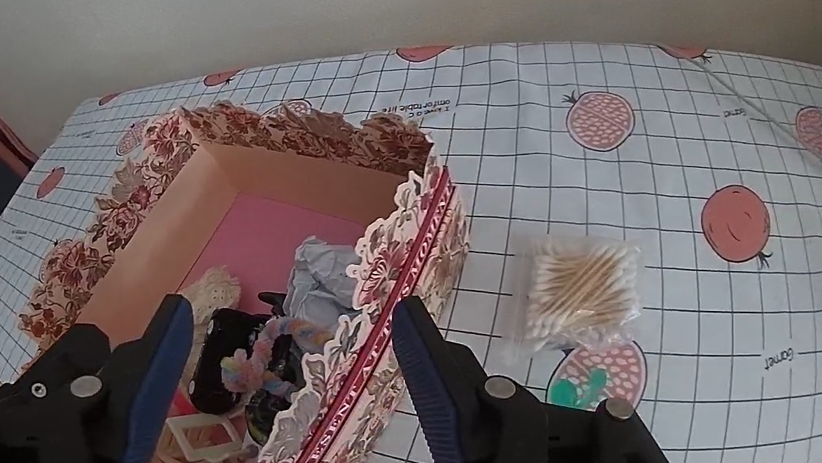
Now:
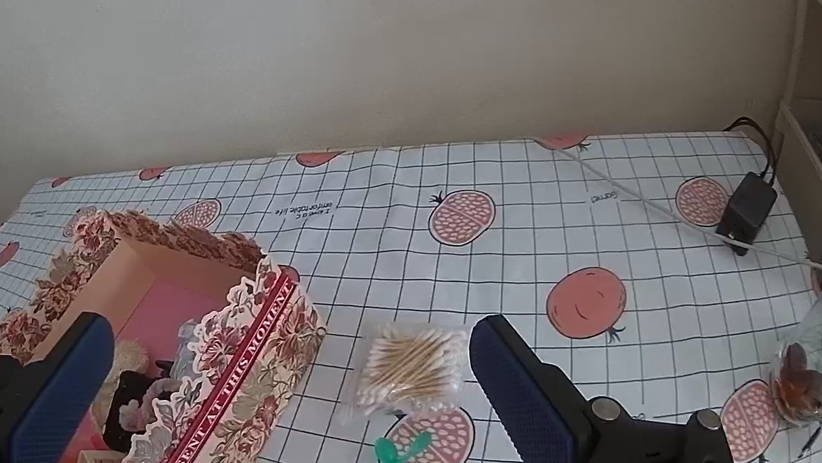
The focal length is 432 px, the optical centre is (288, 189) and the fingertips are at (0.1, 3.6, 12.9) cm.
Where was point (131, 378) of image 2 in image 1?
[228, 318]
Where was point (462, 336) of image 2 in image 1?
[637, 253]
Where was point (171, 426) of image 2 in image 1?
[321, 391]
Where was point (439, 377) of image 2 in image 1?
[620, 301]
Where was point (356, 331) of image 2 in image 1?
[505, 248]
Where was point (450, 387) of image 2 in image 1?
[631, 313]
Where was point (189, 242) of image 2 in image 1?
[303, 136]
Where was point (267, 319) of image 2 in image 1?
[430, 230]
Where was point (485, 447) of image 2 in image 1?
[657, 386]
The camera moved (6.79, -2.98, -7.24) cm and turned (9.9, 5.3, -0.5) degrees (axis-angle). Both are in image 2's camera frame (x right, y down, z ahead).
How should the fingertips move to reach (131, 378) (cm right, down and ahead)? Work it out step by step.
In image 1: (228, 318)
Lens distortion: too large to triangulate
Estimated depth: about 31.8 cm
Right of the camera: about -13.1 cm
Down from the camera: about 15.7 cm
Offset = (right, down, depth) - fingertips = (-13.1, 15.7, 31.8) - (0.1, 3.6, 12.9) = (-13.2, 12.1, 18.9) cm
Is that point where the fingertips would close? no
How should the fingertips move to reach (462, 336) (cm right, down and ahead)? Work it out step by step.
In image 1: (637, 253)
Lens distortion: too large to triangulate
Estimated depth: about 27.5 cm
Right of the camera: about 12.3 cm
Down from the camera: about 10.4 cm
Offset = (right, down, depth) - fingertips = (12.3, 10.4, 27.5) - (0.1, 3.6, 12.9) = (12.2, 6.8, 14.6) cm
Is that point where the fingertips would close? no
